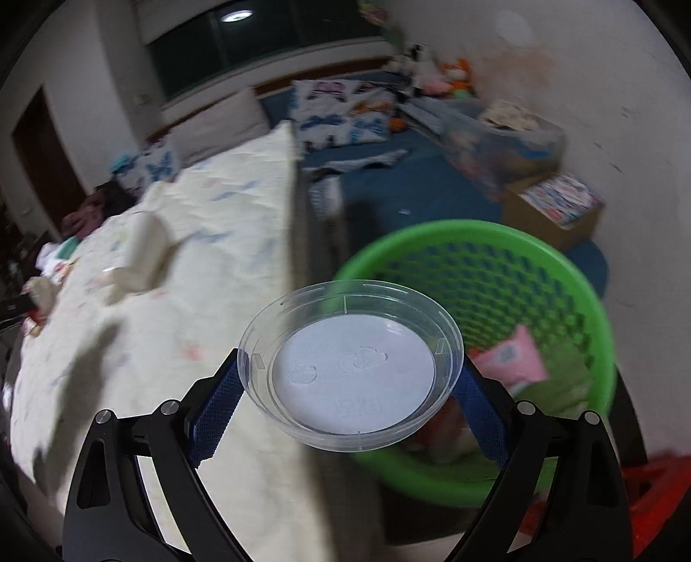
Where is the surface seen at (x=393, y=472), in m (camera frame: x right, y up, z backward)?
(0.028, -0.119, -0.131)

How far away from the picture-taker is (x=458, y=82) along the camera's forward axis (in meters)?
0.905

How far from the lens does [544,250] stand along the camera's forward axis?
0.222 metres

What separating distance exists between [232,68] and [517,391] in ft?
8.754

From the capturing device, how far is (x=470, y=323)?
355 millimetres

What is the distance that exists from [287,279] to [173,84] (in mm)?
2707

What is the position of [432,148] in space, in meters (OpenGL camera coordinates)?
(0.380, 0.589, -1.056)

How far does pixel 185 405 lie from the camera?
0.224 feet

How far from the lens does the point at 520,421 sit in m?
0.060

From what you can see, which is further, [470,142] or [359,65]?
[359,65]

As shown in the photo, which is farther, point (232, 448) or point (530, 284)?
point (530, 284)

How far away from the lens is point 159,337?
197mm

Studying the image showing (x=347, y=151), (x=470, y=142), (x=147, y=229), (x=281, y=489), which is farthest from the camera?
(x=347, y=151)

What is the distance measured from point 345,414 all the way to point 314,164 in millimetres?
1210

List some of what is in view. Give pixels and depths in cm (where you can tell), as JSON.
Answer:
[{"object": "paper cup", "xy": [145, 251], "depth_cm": 23.5}, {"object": "quilt", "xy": [216, 242], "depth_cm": 27.6}, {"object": "clear lid", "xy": [350, 363]}, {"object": "green basket", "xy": [575, 277], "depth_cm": 19.3}]

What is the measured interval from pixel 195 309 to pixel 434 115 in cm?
121.9

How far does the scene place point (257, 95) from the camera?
1358 millimetres

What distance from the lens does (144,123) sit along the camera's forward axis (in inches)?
53.83
